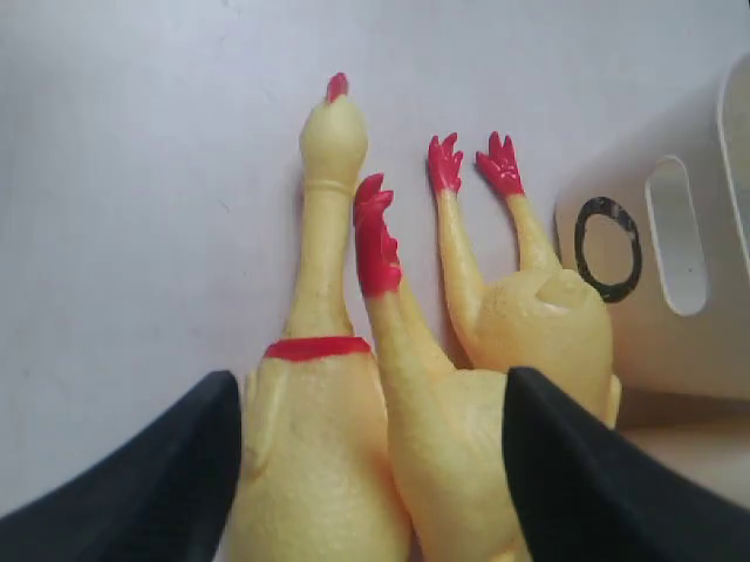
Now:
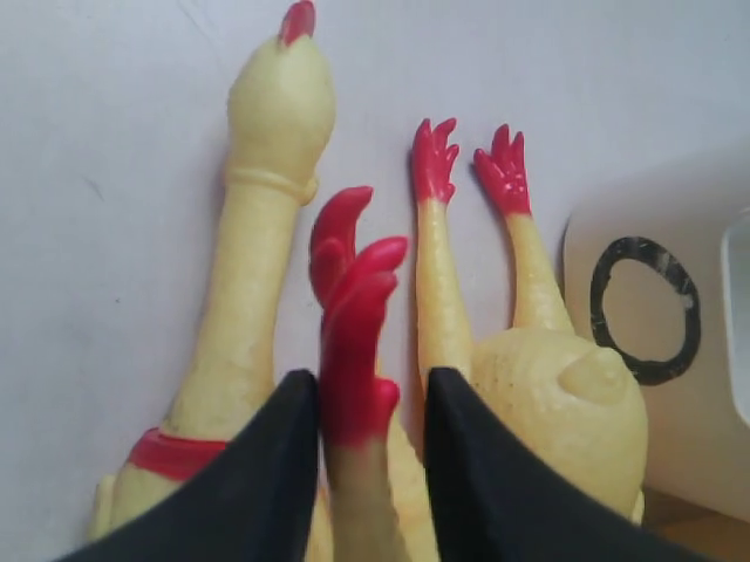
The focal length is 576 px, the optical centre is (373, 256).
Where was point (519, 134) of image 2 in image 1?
[507, 136]
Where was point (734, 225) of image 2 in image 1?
[651, 176]
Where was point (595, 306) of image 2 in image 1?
[578, 254]
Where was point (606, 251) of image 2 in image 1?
[580, 212]
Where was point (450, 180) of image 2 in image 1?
[458, 176]
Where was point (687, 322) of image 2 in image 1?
[633, 250]
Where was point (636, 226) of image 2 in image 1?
[597, 190]
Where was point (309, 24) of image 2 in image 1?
[344, 87]
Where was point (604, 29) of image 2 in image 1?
[575, 51]
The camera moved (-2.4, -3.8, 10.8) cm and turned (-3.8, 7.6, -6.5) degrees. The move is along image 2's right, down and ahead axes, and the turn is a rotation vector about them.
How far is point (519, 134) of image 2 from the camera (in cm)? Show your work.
Match in image 1: (507, 136)
Lens distortion: small
Corrected for the turn = (507, 136) rotated by (3.8, -7.6, 6.5) degrees = (445, 110)
Parallax in x = 445 - 519 = -74 px
Pixels from centre = 445 - 373 = 72 px
Depth = (focal length * move right - pixels from centre * move ahead) / parallax = (576 * (-2.4) - 72 * 10.8) / (-74) = (-1382.4 - 777.6) / (-74) = -2160 / (-74) = 29.2 cm
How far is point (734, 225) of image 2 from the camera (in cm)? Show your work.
Match in image 1: (651, 176)
Lens distortion: small
Corrected for the turn = (651, 176) rotated by (3.8, -7.6, 6.5) degrees = (573, 169)
Parallax in x = 573 - 734 = -161 px
Pixels from centre = 573 - 373 = 200 px
Depth = (focal length * move right - pixels from centre * move ahead) / parallax = (576 * (-2.4) - 200 * 10.8) / (-161) = (-1382.4 - 2160) / (-161) = -3542.4 / (-161) = 22.0 cm
